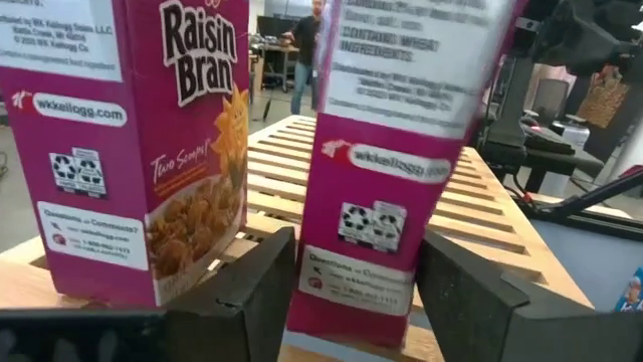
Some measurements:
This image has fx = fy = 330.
Query: At what distance from the camera does the surface at 25,93 appear in cm?
Result: 8.5 centimetres
Query: Depth estimate for the surface at 130,225, please. Report lengths in cm.
Result: 9.6 centimetres
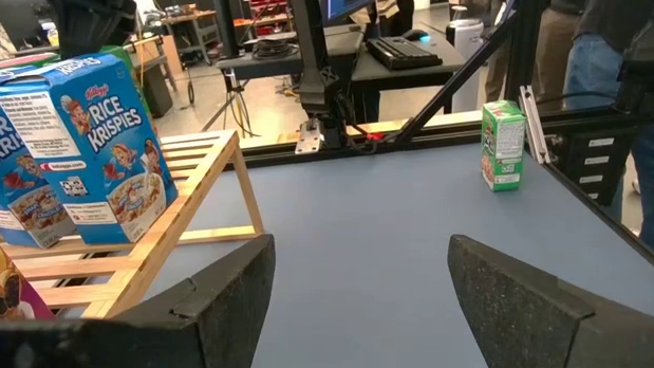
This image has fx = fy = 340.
Query: At what distance from the camera does the surface at 154,28 appear in cm?
Result: 495.4 centimetres
Query: Depth estimate for the surface at 629,120, please. Report lengths in cm.
Result: 64.9 centimetres
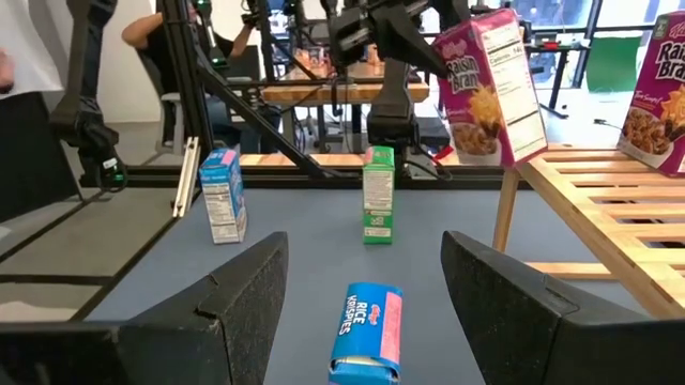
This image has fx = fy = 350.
Query: At what distance from the camera does the surface at 625,126 appear in cm?
Result: 31.9 centimetres
Query: Depth estimate for the surface at 420,51, please. Report lengths in cm.
Result: 31.8 centimetres
